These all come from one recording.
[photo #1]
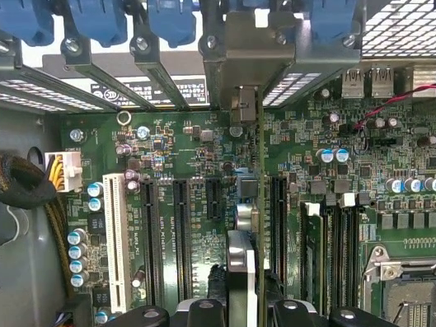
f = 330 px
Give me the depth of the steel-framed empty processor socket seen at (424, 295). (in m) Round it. 0.21 m
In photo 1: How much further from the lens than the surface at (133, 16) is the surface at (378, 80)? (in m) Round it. 0.10 m
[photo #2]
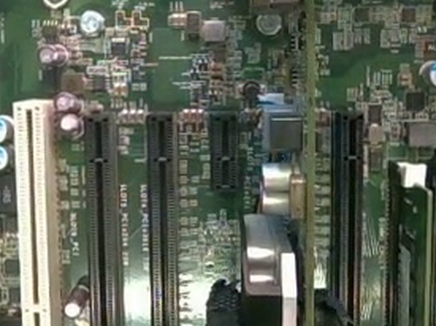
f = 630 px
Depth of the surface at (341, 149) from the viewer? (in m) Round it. 0.21 m
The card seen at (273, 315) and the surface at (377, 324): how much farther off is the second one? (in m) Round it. 0.09 m
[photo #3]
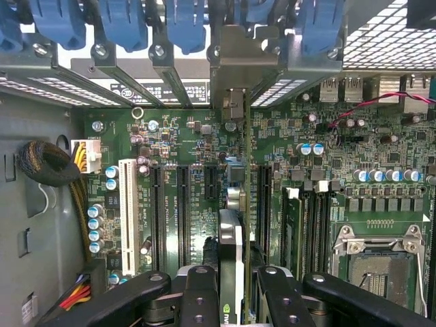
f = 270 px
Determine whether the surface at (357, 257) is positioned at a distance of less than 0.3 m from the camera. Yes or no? yes
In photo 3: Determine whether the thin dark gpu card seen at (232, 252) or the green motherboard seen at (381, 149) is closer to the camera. the thin dark gpu card
